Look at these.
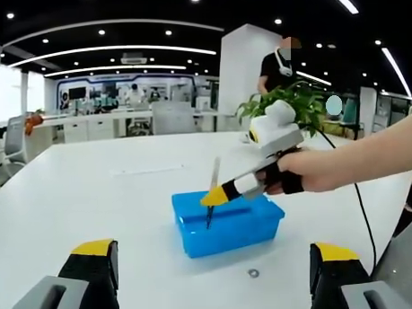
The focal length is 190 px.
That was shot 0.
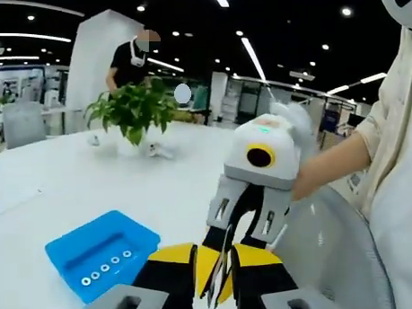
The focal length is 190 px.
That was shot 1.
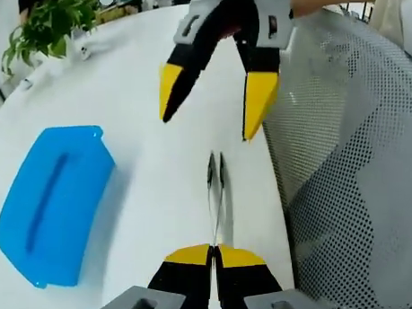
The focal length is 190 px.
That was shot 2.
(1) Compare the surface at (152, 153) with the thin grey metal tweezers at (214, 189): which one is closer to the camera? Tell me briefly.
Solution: Should be the thin grey metal tweezers at (214, 189).
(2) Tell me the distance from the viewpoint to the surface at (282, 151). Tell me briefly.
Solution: Approximately 209 millimeters.
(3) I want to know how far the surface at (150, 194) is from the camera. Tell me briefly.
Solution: About 181 millimeters from the camera.
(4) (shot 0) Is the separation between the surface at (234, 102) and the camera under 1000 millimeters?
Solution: no
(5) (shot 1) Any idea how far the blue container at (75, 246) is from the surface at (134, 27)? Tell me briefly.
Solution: Somewhere around 3821 millimeters.
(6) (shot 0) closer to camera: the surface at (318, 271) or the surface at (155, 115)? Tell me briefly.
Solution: The surface at (318, 271), it seems.
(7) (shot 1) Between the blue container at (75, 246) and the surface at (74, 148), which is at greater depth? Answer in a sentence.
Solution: The surface at (74, 148) is more distant.
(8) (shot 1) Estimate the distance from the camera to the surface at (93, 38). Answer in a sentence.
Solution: I'd say 2394 millimeters.
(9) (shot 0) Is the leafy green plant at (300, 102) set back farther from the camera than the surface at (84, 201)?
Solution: yes
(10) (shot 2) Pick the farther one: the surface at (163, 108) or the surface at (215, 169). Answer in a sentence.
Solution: It would be the surface at (215, 169).
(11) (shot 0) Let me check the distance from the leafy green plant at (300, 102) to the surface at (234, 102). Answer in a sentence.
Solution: They're about 2773 millimeters apart.
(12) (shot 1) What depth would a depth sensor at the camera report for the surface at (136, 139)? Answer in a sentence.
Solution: It's 708 millimeters away.
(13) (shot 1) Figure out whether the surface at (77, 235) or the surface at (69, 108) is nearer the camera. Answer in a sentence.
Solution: The surface at (77, 235) is nearer the lens.
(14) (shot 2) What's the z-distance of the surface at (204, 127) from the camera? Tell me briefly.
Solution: Depth: 234 millimeters.
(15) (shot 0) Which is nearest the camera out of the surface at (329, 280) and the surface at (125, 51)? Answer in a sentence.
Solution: I'd say the surface at (329, 280).
